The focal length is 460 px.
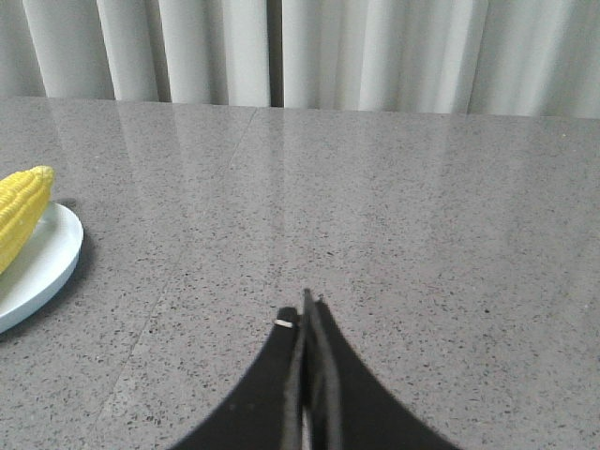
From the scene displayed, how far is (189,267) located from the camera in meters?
0.373

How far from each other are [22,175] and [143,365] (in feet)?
0.700

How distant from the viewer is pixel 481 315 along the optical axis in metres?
0.330

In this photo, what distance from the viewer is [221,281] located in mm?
358

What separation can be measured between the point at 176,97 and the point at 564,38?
55.4cm

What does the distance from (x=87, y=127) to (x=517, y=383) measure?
579mm

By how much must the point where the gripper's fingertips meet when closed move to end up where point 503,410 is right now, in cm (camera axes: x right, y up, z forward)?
(11.5, -8.0, 15.0)

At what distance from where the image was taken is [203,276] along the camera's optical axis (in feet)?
1.195

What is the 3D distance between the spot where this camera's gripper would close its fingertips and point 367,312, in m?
0.223

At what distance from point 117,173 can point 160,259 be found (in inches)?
6.89

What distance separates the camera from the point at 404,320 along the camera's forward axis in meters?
0.325

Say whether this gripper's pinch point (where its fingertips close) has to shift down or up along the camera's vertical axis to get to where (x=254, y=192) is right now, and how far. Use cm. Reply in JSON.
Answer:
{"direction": "up", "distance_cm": 5.4}

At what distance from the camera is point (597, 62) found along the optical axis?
644 millimetres

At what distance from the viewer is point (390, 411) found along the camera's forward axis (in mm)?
70

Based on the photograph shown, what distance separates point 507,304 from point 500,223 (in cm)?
11.4

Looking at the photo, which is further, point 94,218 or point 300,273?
point 94,218

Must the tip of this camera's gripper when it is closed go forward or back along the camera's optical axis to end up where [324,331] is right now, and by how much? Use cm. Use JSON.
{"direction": "back", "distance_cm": 2.0}

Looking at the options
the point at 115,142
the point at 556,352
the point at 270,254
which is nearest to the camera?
the point at 556,352

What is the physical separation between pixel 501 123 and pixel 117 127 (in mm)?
528

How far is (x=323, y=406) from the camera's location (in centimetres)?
7.2

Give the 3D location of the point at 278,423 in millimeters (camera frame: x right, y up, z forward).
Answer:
(-3, -30, 67)

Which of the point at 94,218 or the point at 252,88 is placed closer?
the point at 94,218

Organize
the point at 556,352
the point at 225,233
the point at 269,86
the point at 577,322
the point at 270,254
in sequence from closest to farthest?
the point at 556,352, the point at 577,322, the point at 270,254, the point at 225,233, the point at 269,86

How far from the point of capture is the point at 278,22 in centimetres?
65.9

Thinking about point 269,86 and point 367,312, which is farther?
point 269,86

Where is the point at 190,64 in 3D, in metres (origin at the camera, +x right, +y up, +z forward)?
(-0.157, 0.222, 0.686)

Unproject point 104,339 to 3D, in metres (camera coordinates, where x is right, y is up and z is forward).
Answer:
(-0.127, -0.083, 0.308)
